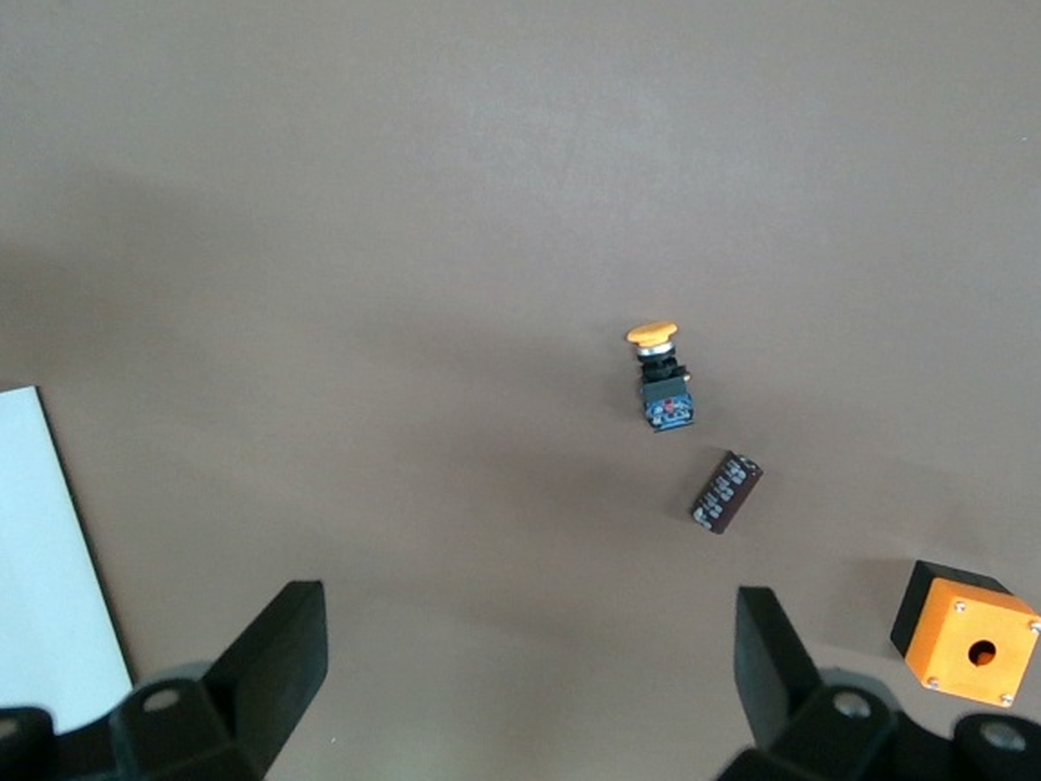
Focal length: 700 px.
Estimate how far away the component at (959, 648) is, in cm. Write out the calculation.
True size ≈ 9.8 cm
Edges: (944, 691), (985, 577)
Apparent size = √((985 − 944)² + (691 − 577)²) = 121 px
Depth = focal length × true size ÷ apparent size = 700 × 9.8 ÷ 121 = 56.7 cm
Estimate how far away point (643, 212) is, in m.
0.55
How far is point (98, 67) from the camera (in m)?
0.54
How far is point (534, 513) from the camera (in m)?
0.58
